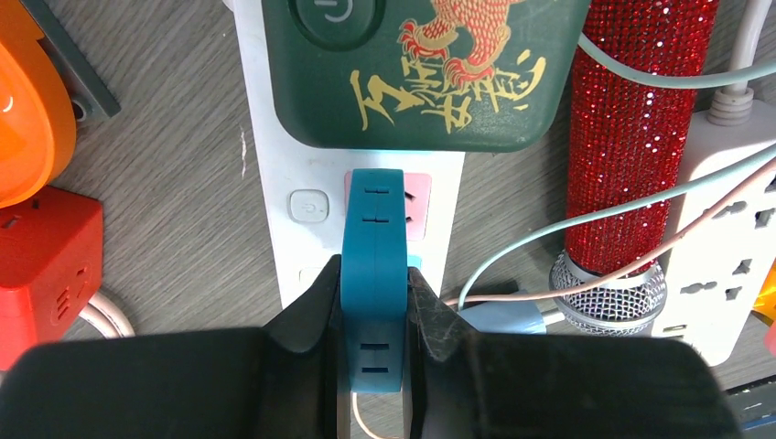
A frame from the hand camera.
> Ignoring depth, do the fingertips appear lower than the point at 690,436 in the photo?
no
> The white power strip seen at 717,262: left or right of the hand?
right
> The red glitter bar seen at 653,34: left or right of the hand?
right
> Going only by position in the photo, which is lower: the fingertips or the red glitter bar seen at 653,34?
the fingertips
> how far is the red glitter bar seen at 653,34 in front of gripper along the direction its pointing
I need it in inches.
1.4in
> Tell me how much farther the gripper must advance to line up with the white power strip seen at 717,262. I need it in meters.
0.021m
